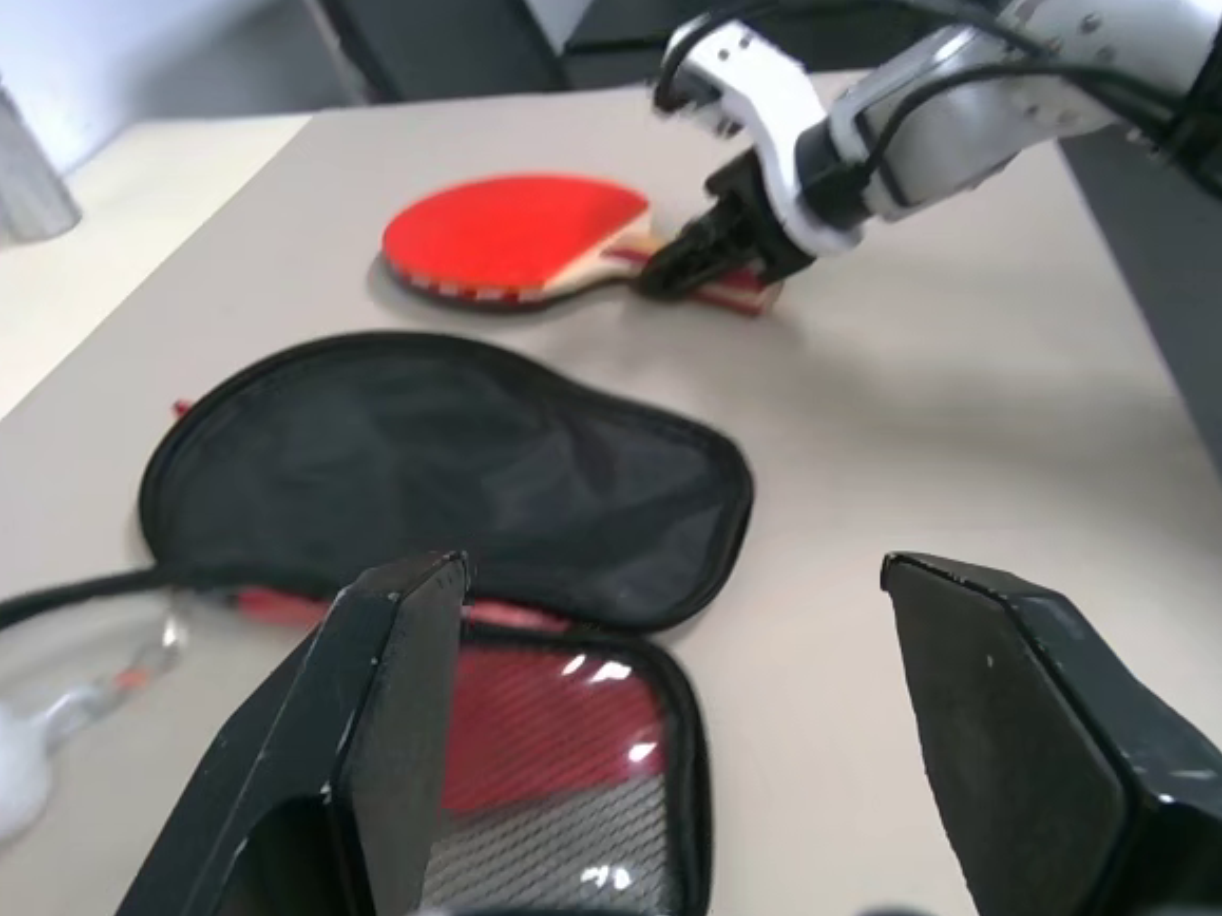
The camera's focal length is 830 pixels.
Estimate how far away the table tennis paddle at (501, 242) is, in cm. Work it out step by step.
True size ~ 16.6 cm
Endpoints: (382, 251), (652, 231)
Apparent size = sqrt((652 - 382)**2 + (251 - 231)**2) = 271 px
Depth = focal length * true size / apparent size = 830 * 16.6 / 271 = 50.8 cm
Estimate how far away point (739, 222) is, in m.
0.384
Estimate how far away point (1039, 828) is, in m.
0.069
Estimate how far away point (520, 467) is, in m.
0.347
